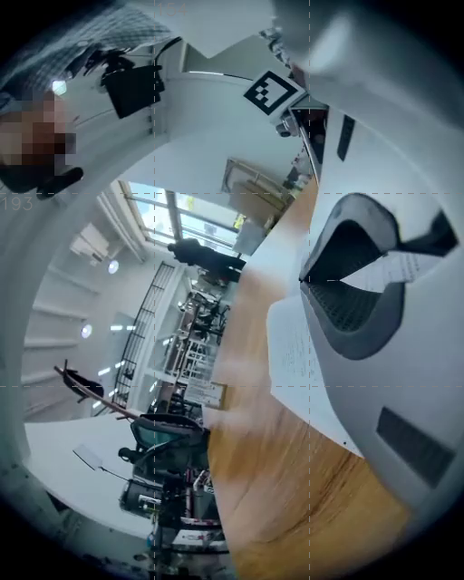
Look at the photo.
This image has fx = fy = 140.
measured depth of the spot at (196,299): 11 feet
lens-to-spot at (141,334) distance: 17 feet
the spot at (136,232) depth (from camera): 15 feet
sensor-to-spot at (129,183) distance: 9 feet
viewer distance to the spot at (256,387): 1 foot
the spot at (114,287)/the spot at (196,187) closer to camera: the spot at (196,187)
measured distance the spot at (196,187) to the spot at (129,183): 8 feet
